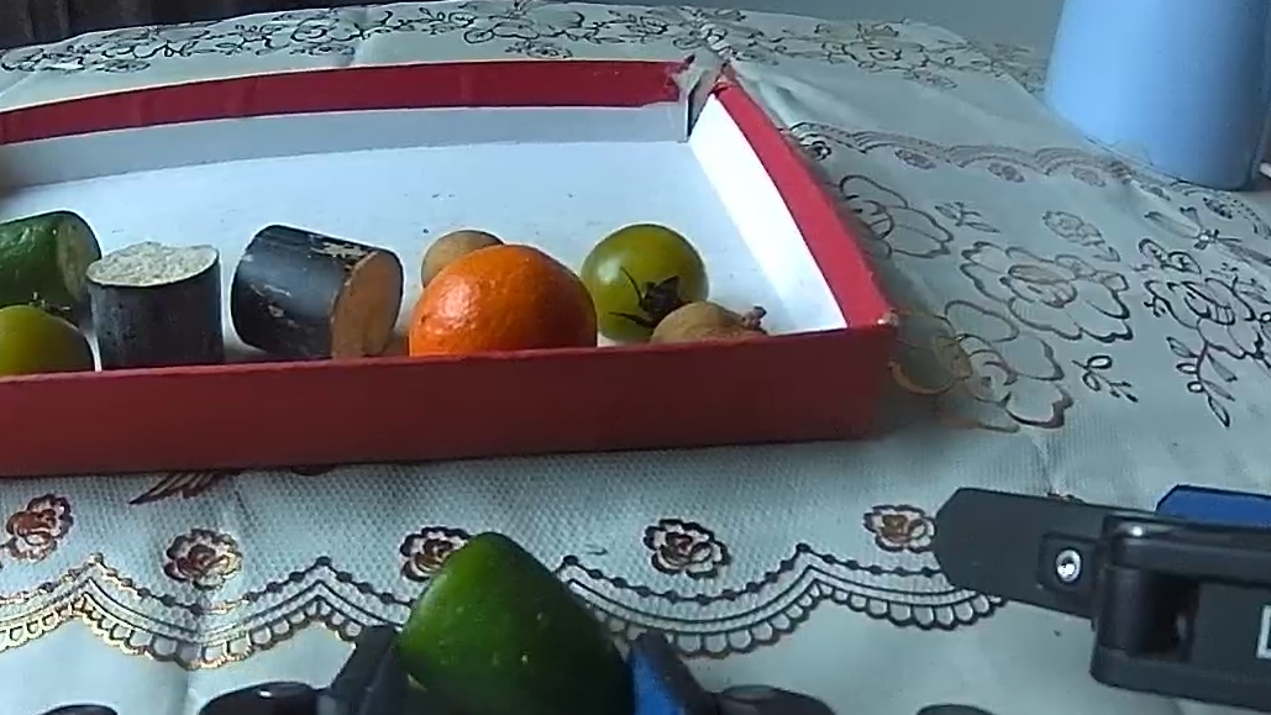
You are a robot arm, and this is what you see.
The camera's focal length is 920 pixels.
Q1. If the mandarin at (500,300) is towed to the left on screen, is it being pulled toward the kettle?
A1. no

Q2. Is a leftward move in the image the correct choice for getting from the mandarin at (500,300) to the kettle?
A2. no

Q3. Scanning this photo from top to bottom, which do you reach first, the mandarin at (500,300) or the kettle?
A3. the kettle

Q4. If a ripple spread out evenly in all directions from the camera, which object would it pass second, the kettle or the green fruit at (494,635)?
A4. the kettle

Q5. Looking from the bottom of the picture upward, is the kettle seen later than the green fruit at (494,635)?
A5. yes

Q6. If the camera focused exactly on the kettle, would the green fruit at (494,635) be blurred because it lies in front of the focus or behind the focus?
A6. in front of the focus

